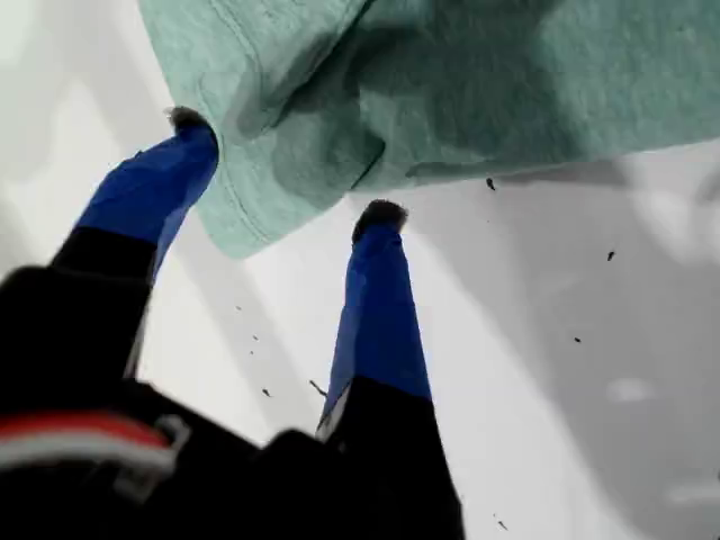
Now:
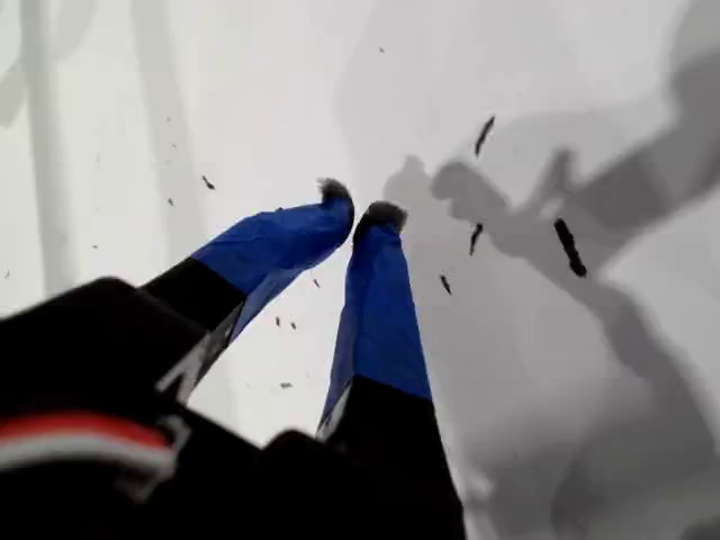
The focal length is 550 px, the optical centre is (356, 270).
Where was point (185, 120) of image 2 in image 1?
[267, 310]
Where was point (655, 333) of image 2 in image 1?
out of view
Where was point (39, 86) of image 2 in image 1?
[22, 225]
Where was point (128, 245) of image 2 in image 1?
[205, 403]
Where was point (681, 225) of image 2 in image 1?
out of view
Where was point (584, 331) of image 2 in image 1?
out of view
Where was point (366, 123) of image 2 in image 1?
[522, 365]
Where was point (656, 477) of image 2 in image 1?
out of view
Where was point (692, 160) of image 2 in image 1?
out of view
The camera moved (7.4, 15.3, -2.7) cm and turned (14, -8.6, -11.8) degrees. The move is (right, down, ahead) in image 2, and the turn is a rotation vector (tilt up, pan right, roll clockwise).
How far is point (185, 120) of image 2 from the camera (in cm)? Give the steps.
Same point in image 1: (267, 310)
Lens distortion: small
Without the rotation = (267, 310) rotated by (-14, 8.6, 11.8) degrees = (327, 437)
Shift in y = 437 - 120 = 317 px
Pixels from centre = 437 - 270 = 167 px
Depth = (focal length * move down - pixels from centre * move ahead) / shift = (550 * 15.3 - 167 * (-2.7)) / 317 = (8415 - (-450.9)) / 317 = 8865.9 / 317 = 28.0 cm
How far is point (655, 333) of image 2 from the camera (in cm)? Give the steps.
Same point in image 1: out of view, so can't triangulate
Depth: about 15.1 cm
